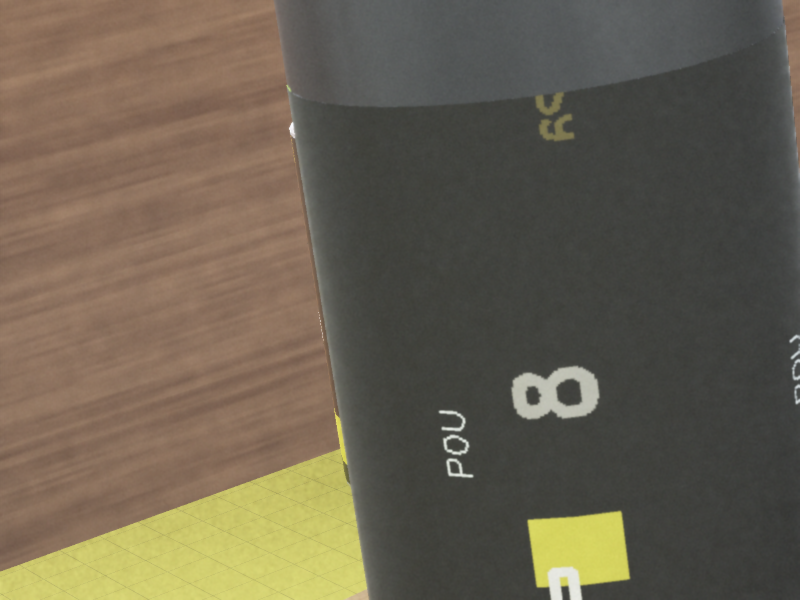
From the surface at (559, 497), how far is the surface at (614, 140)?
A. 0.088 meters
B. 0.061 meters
B. 0.061 meters
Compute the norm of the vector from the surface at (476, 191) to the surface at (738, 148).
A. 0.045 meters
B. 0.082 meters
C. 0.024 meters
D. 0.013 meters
A. 0.045 meters
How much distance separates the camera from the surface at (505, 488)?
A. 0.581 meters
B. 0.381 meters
B. 0.381 meters
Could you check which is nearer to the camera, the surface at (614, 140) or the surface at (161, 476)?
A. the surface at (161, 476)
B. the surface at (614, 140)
B. the surface at (614, 140)
